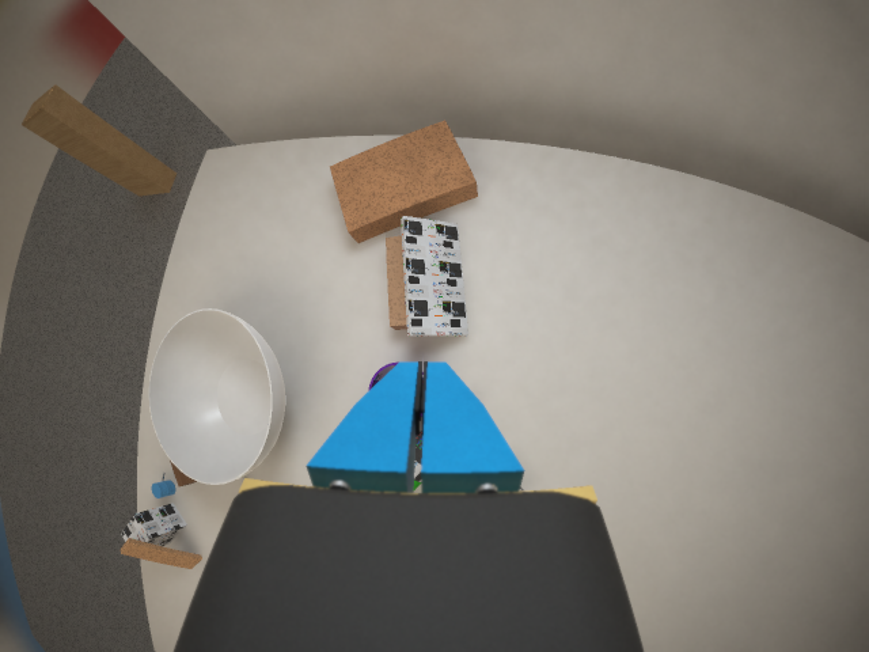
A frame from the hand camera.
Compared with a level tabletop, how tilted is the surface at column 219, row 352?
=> 46 deg
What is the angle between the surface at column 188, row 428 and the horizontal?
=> 60 deg
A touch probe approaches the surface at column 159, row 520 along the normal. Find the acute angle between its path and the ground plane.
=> 0 deg
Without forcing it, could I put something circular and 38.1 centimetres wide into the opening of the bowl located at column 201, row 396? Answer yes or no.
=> no
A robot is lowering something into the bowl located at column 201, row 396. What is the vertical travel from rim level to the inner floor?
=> 9.8 centimetres
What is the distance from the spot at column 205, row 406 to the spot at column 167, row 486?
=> 18.3 centimetres
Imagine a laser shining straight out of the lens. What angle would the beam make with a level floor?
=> 77 deg
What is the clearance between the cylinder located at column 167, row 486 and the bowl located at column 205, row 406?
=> 13.8 centimetres
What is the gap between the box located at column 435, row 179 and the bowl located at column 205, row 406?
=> 17.6 centimetres
